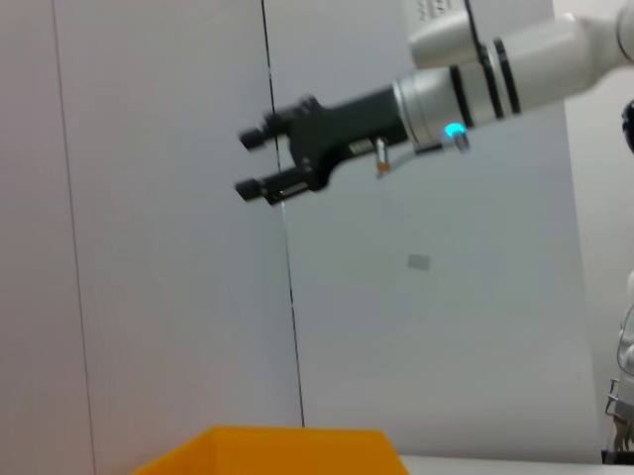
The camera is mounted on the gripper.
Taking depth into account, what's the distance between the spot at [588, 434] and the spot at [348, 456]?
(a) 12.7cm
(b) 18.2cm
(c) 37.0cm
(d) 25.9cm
(c) 37.0cm
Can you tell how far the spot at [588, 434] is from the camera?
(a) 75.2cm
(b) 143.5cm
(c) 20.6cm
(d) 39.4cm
(a) 75.2cm
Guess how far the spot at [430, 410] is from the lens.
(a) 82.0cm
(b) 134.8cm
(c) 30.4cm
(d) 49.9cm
(a) 82.0cm
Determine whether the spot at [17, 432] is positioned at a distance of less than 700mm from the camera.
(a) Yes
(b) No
(a) Yes
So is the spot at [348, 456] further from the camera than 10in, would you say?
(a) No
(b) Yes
(b) Yes
